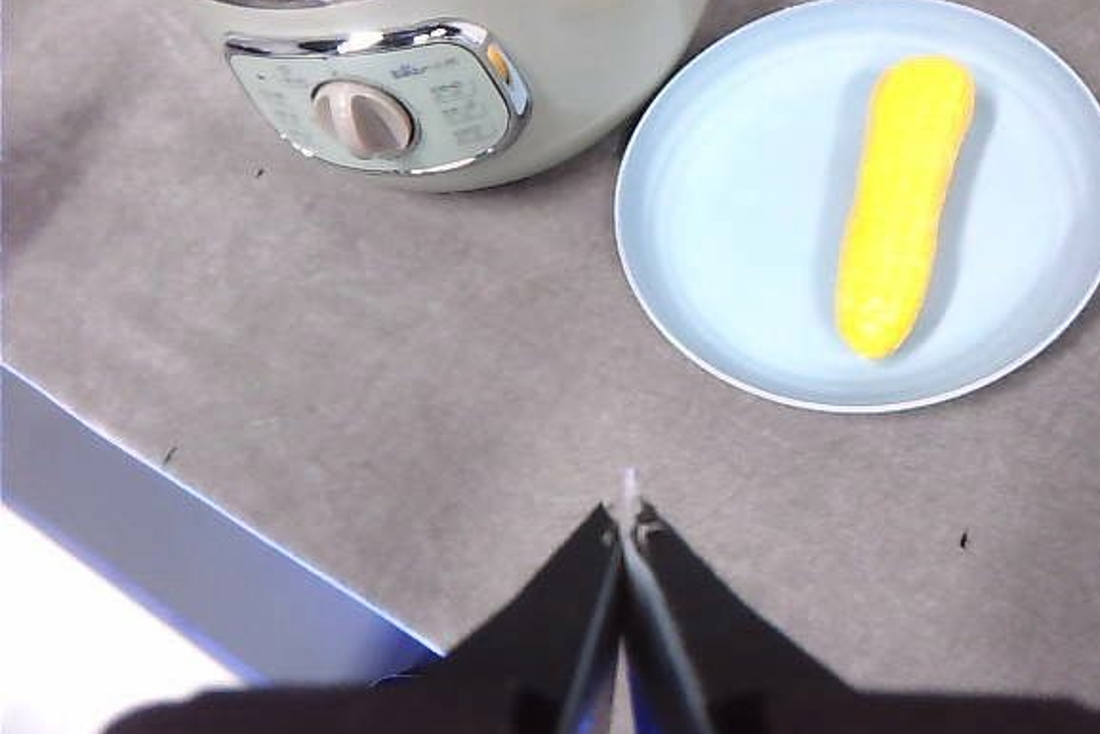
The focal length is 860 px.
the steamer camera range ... 34.3 cm
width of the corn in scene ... 3.3 cm
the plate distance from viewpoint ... 38.2 cm
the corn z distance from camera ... 33.3 cm
